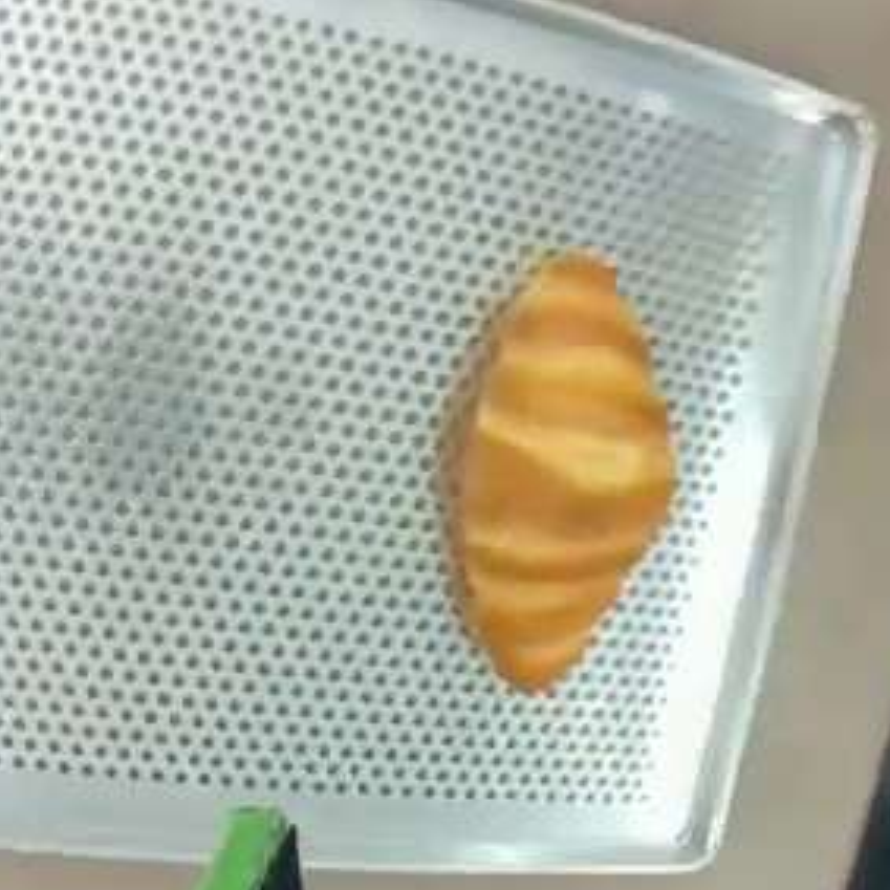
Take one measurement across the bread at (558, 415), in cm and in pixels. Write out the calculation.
Actual size ~ 14.0 cm
Edge pixels: (558, 256), (558, 684)
Size in pixels = 684 - 256 = 428 px
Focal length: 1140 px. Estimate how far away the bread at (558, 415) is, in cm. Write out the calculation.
Depth = focal length * actual size / size in pixels = 1140 * 14.0 / 428 = 37.3 cm
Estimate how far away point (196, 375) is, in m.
0.340
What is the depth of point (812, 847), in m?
0.482
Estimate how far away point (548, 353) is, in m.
0.348
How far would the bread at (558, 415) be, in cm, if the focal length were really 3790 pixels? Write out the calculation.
Depth = focal length * actual size / size in pixels = 3790 * 14.0 / 428 = 124.0 cm
